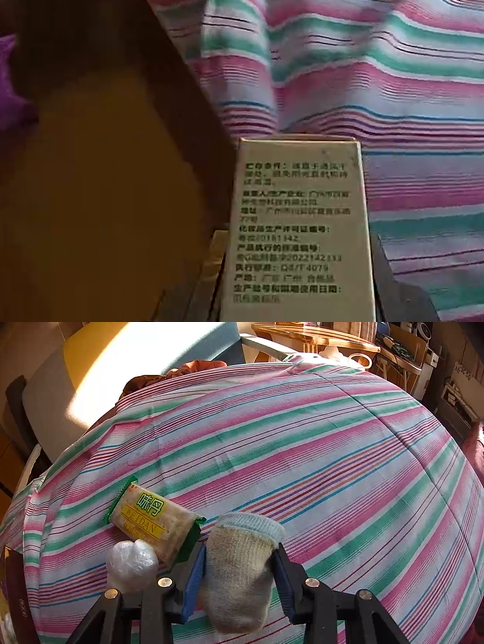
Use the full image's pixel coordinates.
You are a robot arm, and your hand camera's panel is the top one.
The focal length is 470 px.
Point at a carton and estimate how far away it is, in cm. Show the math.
Location: (298, 275)
Edges: (221, 292), (374, 284)
Apparent size = √((374 - 221)² + (292 - 284)²) = 153 px
Actual size ≈ 3.2 cm
Depth = focal length · actual size / apparent size = 470 · 3.2 / 153 = 9.8 cm
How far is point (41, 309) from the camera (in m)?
0.186
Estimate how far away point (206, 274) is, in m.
0.096
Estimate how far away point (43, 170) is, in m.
0.237
